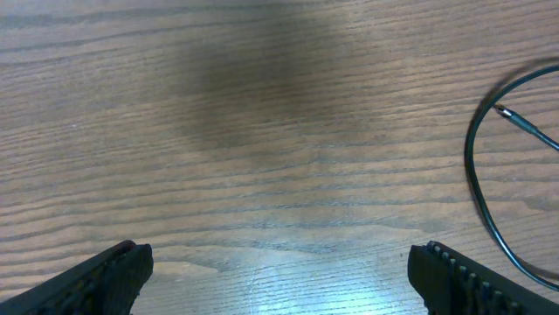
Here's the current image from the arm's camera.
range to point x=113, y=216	22.6 cm
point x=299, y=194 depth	22.2 cm
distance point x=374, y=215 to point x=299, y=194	6.0 cm
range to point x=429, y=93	22.2 cm
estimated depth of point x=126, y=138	22.9 cm
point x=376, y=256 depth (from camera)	21.7 cm
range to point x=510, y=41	22.1 cm
